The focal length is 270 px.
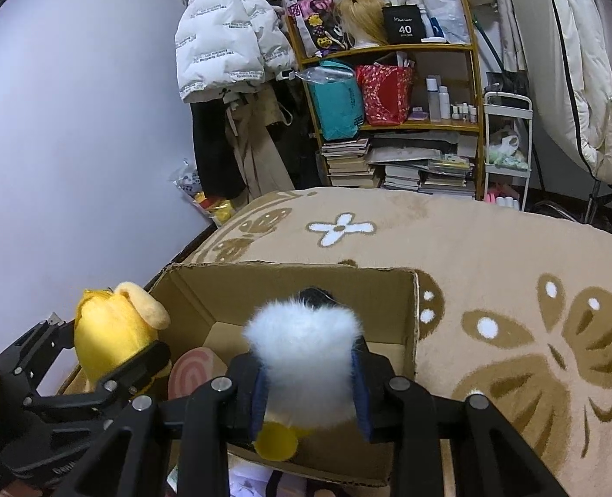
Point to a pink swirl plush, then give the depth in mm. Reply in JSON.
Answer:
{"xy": [191, 367], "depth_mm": 217}

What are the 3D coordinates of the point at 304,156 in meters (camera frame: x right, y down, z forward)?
(-0.010, -0.425, 1.197)

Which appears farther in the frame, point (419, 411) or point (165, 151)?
point (165, 151)

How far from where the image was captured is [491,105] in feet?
2.201

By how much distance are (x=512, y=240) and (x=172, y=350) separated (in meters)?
0.488

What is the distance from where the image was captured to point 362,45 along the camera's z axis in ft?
2.674

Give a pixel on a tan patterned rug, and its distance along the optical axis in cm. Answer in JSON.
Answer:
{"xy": [505, 280], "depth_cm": 27.1}

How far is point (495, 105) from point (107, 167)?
4.892ft

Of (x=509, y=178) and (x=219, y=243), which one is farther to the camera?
(x=509, y=178)

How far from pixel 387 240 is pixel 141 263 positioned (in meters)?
1.117

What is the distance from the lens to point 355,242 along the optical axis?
15.55 inches

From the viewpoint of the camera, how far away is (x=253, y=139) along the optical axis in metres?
1.068

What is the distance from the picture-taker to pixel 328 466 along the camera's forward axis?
0.549 feet

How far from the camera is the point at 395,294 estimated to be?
7.83 inches

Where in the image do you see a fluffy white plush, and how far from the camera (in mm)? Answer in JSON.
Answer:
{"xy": [304, 359], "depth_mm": 93}

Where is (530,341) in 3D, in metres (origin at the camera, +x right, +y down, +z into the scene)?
(0.240, 0.094, 0.198)

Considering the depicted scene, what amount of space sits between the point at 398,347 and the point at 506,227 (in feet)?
0.953

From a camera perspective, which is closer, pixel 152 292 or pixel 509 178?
pixel 152 292

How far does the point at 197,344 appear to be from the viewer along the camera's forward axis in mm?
298

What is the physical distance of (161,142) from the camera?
1038 mm

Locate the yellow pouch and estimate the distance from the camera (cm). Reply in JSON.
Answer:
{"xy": [109, 324], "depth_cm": 12.6}
